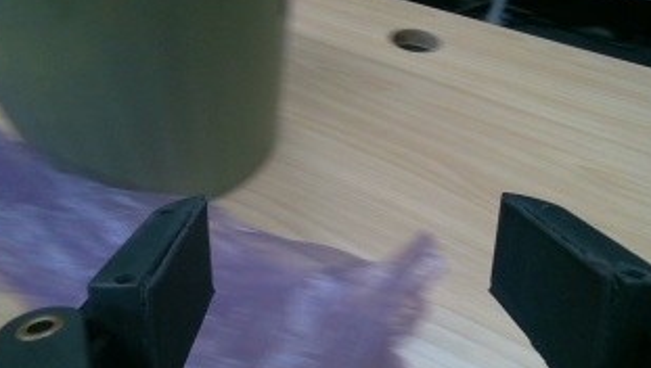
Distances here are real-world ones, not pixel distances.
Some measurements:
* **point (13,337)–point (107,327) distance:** 1.2 centimeters
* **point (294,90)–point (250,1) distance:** 15.7 centimeters
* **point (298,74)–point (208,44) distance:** 18.3 centimeters
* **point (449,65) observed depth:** 41.7 centimeters
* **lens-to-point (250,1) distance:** 21.4 centimeters
